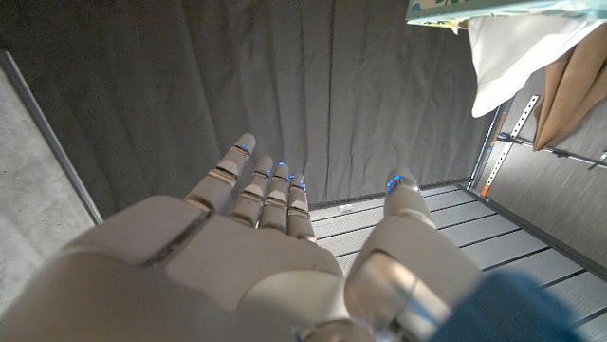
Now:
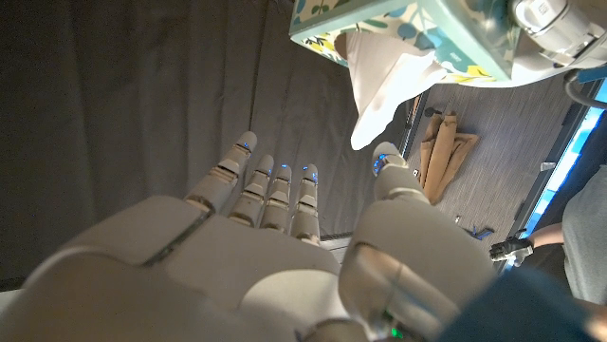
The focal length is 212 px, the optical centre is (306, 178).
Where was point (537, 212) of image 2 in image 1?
out of view
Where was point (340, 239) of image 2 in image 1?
[432, 190]
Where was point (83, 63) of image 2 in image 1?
[202, 69]
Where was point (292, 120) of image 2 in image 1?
[371, 73]
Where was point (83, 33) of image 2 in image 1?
[199, 44]
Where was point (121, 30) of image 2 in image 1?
[221, 31]
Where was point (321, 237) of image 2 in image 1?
hidden
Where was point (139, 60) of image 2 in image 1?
[237, 53]
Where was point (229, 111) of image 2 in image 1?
[310, 80]
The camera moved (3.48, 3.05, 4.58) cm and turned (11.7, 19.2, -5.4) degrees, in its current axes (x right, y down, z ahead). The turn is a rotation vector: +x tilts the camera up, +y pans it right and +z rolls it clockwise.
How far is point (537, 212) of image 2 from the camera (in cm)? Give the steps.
Same point in image 1: out of view, so can't triangulate
Estimated depth ≈ 172.3 cm
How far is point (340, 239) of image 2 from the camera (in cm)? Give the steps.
Same point in image 1: (432, 190)
Lens distortion: small
With the camera's turn undone = (432, 190) rotated by (-11.7, -19.2, 5.4) degrees = (348, 238)
Parallax in x = 348 − 340 = 8 px, too small to triangulate
Estimated depth ≈ 106.3 cm
